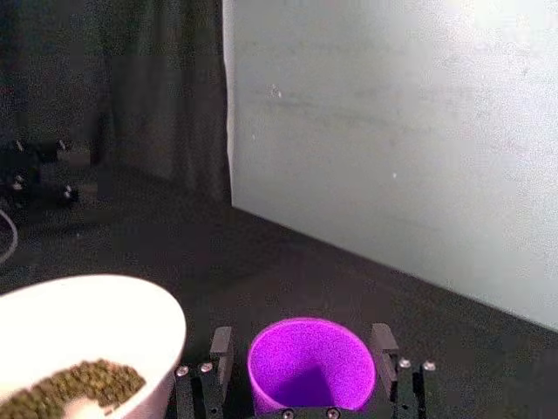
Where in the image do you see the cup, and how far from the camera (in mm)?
[312, 367], 206 mm

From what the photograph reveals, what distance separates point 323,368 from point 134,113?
2.748ft

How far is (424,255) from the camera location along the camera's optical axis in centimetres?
71.0

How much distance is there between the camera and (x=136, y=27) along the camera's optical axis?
0.802 meters

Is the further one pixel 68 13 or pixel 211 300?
pixel 68 13

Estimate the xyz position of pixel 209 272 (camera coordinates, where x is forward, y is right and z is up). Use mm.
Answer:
(406, -81, -74)

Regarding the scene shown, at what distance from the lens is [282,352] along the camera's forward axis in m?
0.203

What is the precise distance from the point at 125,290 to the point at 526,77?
24.90 inches

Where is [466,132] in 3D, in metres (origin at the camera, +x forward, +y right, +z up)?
(0.605, 0.333, 0.138)

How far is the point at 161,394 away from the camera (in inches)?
6.71

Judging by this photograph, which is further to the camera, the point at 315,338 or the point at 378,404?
the point at 378,404

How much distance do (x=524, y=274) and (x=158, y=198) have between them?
2.191 feet

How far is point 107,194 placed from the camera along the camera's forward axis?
2.074 ft

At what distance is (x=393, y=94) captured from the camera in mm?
670

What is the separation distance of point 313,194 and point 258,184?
186mm

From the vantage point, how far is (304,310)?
34.9 centimetres

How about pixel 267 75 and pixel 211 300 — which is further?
pixel 267 75

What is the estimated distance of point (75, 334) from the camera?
0.776 feet
